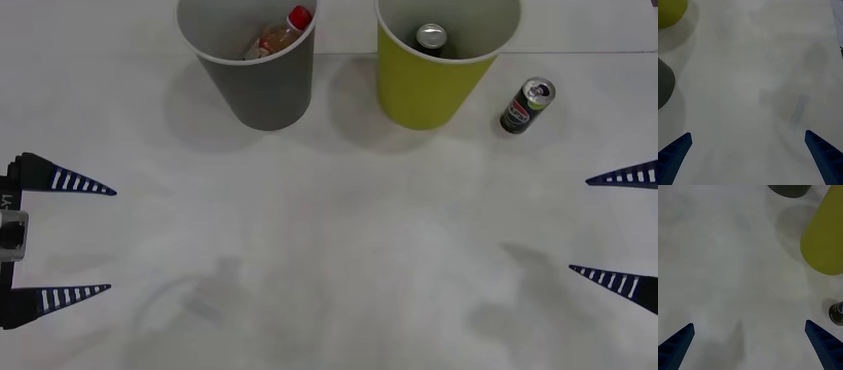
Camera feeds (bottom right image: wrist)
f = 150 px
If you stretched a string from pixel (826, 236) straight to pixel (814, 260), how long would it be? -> About 7.8 centimeters.
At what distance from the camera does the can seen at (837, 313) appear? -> About 32.8 centimeters.
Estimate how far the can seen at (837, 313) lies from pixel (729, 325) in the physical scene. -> About 23.5 centimeters.
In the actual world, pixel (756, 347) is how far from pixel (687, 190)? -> About 44.0 centimeters.
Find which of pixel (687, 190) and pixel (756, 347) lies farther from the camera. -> Pixel (687, 190).
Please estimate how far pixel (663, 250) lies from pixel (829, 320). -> About 41.3 centimeters.
